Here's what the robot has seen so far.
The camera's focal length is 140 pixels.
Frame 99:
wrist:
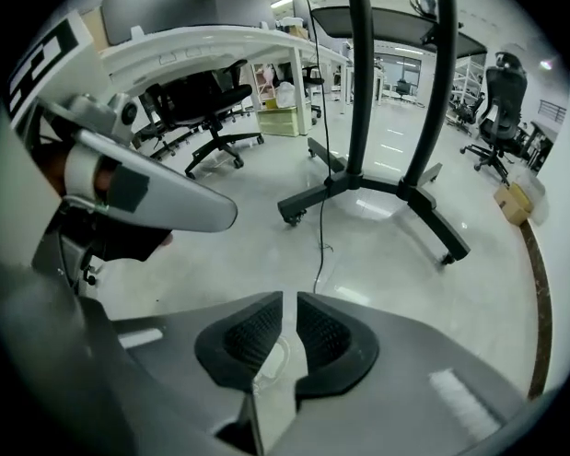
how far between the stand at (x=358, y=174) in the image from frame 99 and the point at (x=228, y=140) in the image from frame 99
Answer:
Around 94.5 centimeters, point to point.
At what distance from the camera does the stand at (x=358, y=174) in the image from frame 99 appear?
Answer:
That's 39.5 centimeters.
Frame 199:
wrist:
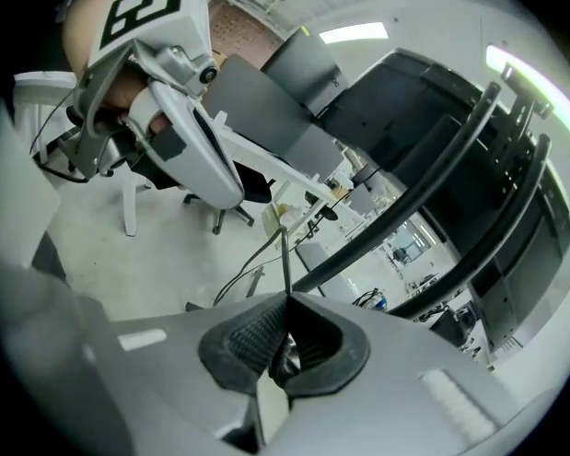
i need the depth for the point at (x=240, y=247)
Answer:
It's roughly 111.3 centimeters from the lens.
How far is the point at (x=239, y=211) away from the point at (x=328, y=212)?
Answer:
Around 116.5 centimeters, point to point.
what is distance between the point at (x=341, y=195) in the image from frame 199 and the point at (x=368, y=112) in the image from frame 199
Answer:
About 75.6 centimeters.
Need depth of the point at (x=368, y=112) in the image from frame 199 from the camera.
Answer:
It's about 34.9 centimeters away.
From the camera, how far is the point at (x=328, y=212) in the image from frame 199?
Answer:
Maybe 183.2 centimeters.
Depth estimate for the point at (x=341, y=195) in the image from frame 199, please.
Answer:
It's 107.2 centimeters away.
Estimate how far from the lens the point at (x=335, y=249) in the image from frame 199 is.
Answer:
Looks like 242.5 centimeters.
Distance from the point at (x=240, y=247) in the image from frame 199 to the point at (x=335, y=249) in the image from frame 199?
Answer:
Close to 183.6 centimeters.
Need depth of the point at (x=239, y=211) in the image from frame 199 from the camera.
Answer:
123.9 centimeters from the camera.
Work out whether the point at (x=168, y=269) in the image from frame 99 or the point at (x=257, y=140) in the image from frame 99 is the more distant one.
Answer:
Farther: the point at (x=257, y=140) in the image from frame 99
